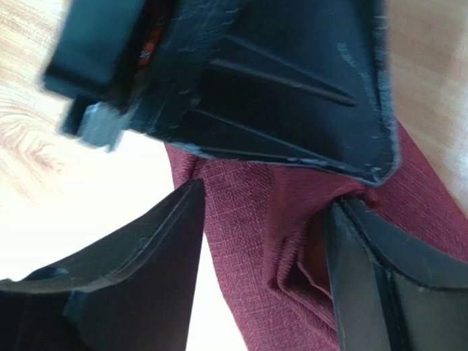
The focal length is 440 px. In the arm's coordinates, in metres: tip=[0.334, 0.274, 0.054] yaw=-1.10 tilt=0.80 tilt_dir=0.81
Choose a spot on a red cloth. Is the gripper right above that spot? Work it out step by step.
Red cloth: at (265, 199)
Going straight down, the gripper lands at: (274, 183)
Offset right in the picture ≈ -0.007 m
Offset up in the picture ≈ -0.009 m
Picture right, in the arm's axes = (cos(yaw), sin(yaw)) = (cos(-1.10), sin(-1.10)) = (0.454, -0.891)
Picture up, in the arm's axes = (-sin(yaw), cos(yaw)) = (0.891, 0.454)
Move = offset right · picture right + offset up · picture up = -0.007 · (0.454, -0.891) + (-0.009) · (0.891, 0.454) = (-0.011, 0.002) m
New position = tip + move = (0.334, 0.274) + (-0.011, 0.002) = (0.323, 0.276) m
Length of the move = √((-0.011)² + 0.002²) = 0.011 m
Lined up (within 0.02 m)? 0.011 < 0.02, so yes
